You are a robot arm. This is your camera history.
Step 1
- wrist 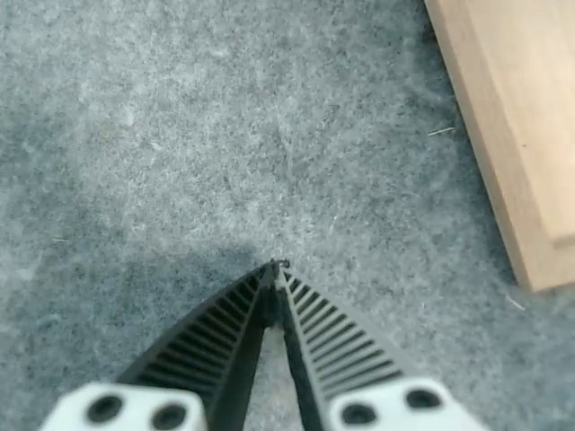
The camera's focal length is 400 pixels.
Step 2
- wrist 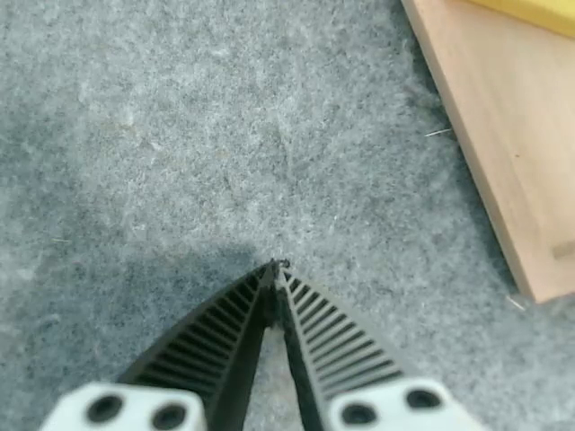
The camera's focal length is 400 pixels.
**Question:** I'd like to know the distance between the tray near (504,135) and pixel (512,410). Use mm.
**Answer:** 85

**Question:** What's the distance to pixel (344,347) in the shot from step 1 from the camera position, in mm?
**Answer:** 87

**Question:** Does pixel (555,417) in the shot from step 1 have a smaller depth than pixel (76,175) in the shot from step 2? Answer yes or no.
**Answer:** Yes.

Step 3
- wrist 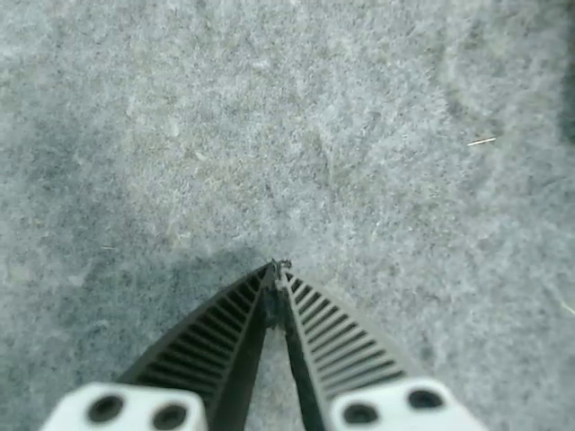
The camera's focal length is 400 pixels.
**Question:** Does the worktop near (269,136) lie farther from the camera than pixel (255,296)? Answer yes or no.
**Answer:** Yes.

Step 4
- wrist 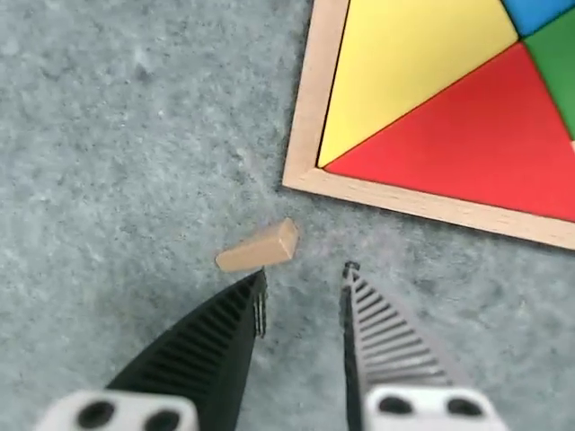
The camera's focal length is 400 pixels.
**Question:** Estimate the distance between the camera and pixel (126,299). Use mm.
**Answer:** 187

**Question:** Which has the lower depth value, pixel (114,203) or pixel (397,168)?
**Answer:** pixel (397,168)

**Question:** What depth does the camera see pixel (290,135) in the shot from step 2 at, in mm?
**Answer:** 140

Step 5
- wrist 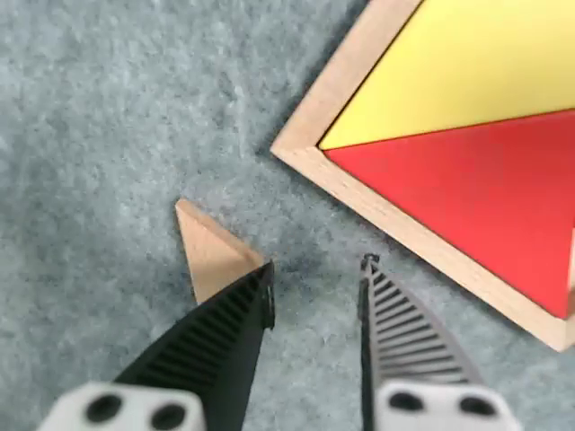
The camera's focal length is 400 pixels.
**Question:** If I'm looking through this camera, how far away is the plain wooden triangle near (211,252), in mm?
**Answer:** 139

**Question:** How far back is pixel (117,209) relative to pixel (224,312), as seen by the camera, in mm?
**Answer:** 35

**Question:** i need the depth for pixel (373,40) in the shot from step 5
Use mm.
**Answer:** 104

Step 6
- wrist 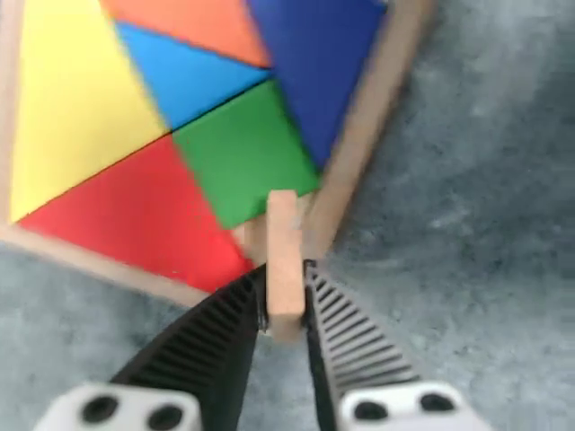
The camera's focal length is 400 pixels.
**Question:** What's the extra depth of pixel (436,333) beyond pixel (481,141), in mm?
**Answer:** 24

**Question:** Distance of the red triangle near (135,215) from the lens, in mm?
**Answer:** 140

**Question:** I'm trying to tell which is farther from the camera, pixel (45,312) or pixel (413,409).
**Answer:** pixel (45,312)

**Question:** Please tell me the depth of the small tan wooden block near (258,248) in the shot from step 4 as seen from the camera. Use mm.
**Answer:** 153

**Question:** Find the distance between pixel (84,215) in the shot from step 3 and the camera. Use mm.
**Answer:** 148

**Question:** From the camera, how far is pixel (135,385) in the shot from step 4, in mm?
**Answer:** 81

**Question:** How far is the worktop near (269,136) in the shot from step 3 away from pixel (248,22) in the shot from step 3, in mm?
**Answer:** 44

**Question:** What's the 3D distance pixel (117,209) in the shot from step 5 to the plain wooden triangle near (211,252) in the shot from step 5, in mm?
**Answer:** 36

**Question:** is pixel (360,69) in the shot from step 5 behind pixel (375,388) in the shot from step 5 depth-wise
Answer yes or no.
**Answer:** Yes.

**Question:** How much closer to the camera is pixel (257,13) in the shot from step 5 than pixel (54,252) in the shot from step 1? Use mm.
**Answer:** 32

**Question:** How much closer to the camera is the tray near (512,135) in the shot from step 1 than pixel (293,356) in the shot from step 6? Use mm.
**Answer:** 32

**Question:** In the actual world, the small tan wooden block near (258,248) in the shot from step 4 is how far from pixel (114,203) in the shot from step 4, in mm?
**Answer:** 65

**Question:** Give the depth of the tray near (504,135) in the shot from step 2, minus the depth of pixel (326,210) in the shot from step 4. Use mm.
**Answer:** -25

